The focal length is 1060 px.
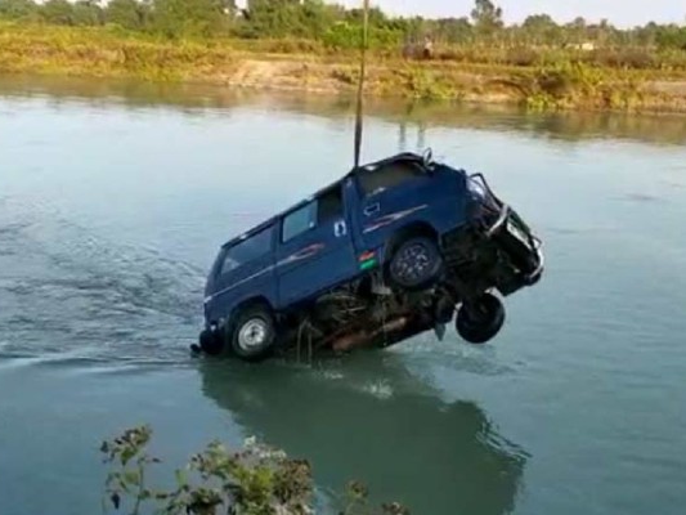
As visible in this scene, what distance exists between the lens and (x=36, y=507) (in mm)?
9201

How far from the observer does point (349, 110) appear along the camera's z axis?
5301 centimetres

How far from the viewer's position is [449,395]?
508 inches

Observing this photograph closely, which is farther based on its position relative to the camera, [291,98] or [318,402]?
[291,98]

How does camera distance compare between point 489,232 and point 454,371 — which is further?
point 454,371

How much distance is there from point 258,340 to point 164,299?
4257 millimetres

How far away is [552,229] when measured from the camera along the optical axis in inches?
952

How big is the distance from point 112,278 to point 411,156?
7.71m

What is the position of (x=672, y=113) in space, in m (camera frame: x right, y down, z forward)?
(18.70, -8.14, 60.40)

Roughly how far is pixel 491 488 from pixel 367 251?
121 inches

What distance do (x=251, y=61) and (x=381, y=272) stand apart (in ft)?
192

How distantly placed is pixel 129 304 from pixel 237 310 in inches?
153

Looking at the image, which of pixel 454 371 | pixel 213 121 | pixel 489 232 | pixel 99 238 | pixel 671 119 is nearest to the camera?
pixel 489 232

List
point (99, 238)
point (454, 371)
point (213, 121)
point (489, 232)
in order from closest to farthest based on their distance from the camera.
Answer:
point (489, 232)
point (454, 371)
point (99, 238)
point (213, 121)

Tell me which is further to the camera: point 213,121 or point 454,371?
point 213,121

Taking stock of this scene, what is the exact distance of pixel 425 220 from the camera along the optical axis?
11598mm

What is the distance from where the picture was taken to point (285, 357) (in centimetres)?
1359

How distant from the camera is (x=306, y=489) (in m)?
5.48

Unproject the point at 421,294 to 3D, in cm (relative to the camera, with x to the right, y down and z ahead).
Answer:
(91, 43, 1229)

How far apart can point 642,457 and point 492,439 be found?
5.16 ft

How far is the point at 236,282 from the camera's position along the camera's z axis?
13148 millimetres

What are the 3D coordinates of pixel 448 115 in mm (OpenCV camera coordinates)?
(5201, -7010, 52321)

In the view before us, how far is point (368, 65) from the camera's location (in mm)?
68589
